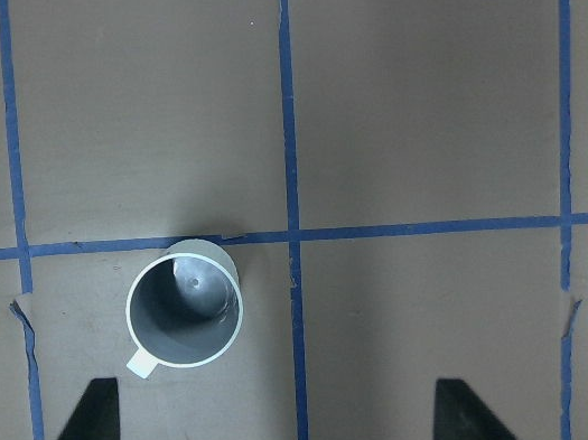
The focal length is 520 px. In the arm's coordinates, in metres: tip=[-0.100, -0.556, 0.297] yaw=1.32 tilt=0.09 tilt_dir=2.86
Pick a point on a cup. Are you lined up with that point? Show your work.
Cup: at (183, 308)
Where the gripper would land: (248, 261)
Error right in the picture ≈ -0.058 m
Error up in the picture ≈ -0.042 m
Picture right, in the arm's axes = (cos(yaw), sin(yaw)) = (cos(1.32), sin(1.32)) = (0.248, 0.969)
Picture up, in the arm's axes = (-sin(yaw), cos(yaw)) = (-0.969, 0.248)
Move = error right × picture right + error up × picture up = -0.058 × (0.248, 0.969) + (-0.042) × (-0.969, 0.248) = (0.026, -0.067) m
Goal = tip + move = (-0.100, -0.556) + (0.026, -0.067) = (-0.074, -0.623) m
Distance to move = √(0.026² + (-0.067)²) = 0.072 m
Lined up (within 0.02 m)? 0.072 ≥ 0.02, so no
